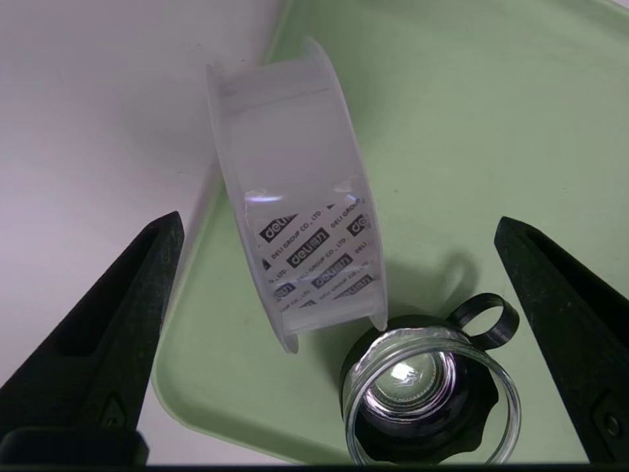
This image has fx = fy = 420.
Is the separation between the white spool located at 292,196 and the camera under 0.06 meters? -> no
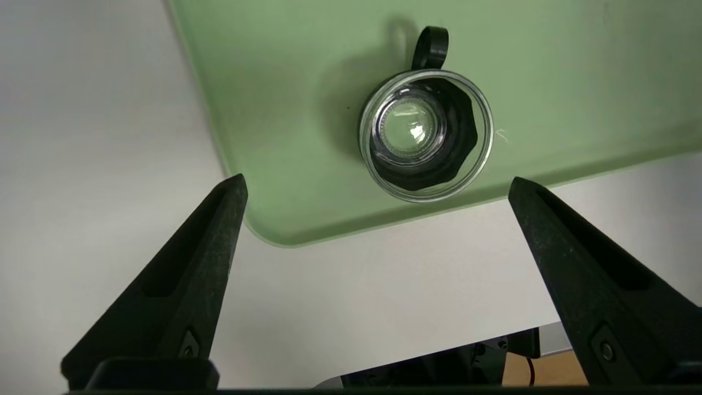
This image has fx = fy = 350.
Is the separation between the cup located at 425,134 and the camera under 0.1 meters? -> no
